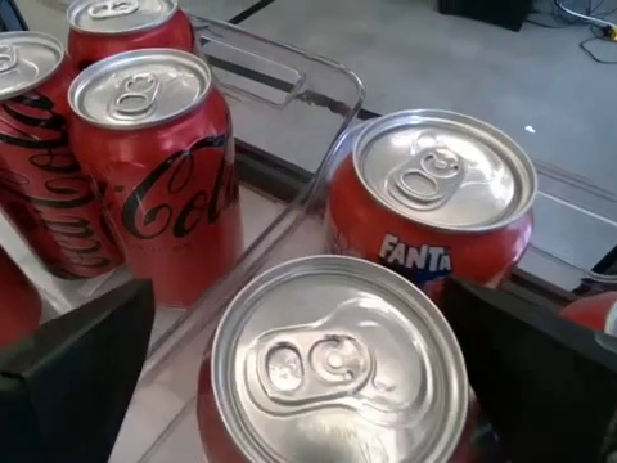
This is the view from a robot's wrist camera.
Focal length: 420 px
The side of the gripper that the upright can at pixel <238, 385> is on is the left.
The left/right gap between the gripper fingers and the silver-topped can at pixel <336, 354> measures 7 mm right.
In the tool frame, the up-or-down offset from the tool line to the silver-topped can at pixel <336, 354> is 7 mm down.
